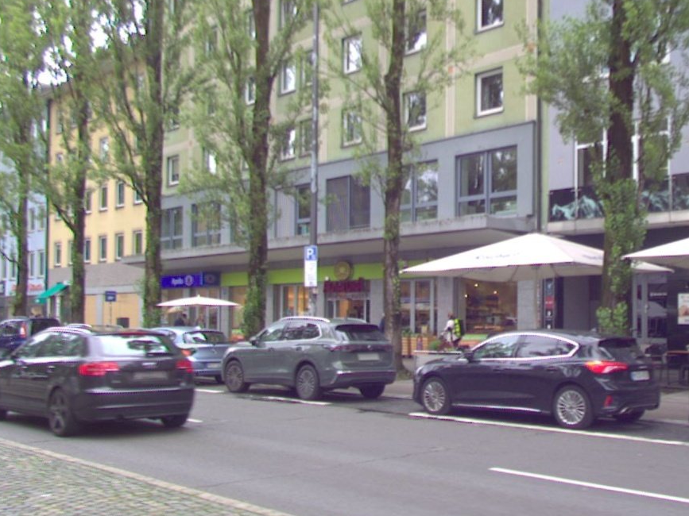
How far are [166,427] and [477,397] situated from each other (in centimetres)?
498

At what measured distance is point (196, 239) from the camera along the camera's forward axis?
41.5m

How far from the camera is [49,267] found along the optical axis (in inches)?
2201

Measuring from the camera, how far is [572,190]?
79.1 feet

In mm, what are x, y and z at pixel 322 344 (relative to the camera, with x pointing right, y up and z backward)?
(-394, -1642, -15535)

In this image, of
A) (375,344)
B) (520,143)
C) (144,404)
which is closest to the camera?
(144,404)

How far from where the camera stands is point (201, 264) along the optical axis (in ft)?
126

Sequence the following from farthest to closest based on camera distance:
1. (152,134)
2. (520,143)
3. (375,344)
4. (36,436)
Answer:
(152,134), (520,143), (375,344), (36,436)

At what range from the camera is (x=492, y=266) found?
18362 mm

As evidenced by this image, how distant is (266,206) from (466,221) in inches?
267

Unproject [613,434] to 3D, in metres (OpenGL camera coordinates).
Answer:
(3.81, -2.44, -10.76)

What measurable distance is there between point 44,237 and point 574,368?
51416mm

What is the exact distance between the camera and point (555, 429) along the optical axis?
11.1 meters

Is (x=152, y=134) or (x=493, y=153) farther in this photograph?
(x=152, y=134)

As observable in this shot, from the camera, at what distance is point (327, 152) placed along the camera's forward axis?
3369cm

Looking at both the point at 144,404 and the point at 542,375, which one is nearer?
the point at 144,404

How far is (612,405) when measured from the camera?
10691 mm

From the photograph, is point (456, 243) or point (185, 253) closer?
point (456, 243)

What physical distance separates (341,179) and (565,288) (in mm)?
11174

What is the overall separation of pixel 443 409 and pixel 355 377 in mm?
2749

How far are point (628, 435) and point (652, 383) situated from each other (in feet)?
3.20

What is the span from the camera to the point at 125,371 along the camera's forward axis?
9710mm

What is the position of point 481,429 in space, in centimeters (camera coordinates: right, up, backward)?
(201, -247, -1142)
